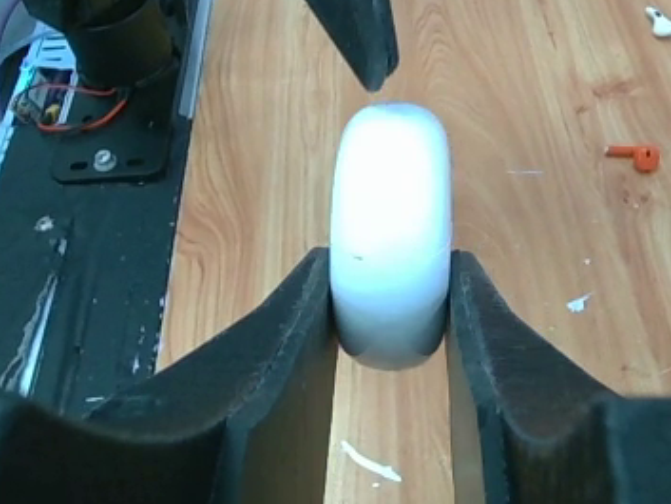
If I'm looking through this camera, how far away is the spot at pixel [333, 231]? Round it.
That's 12 centimetres.
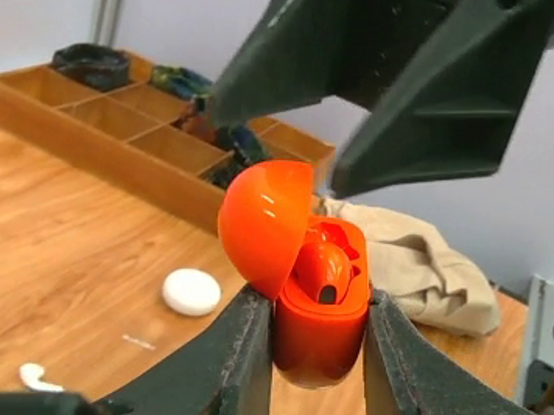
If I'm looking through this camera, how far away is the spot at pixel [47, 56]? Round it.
That's 90 centimetres.
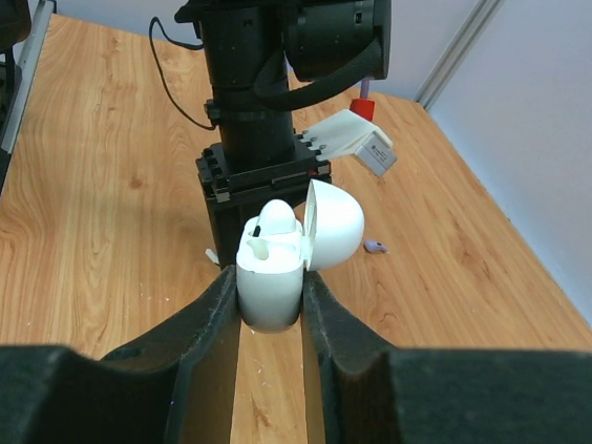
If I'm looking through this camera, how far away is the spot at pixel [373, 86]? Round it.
That's 87 centimetres.
